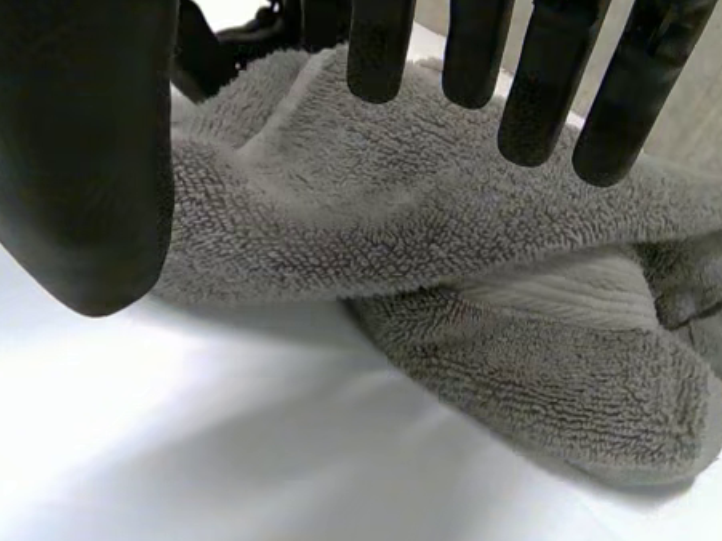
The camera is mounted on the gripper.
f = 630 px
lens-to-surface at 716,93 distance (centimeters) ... 62.6
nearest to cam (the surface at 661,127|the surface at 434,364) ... surface at 434,364
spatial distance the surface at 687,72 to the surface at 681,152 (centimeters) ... 8.4
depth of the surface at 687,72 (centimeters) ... 64.1
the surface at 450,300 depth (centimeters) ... 29.4
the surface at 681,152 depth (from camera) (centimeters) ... 66.0
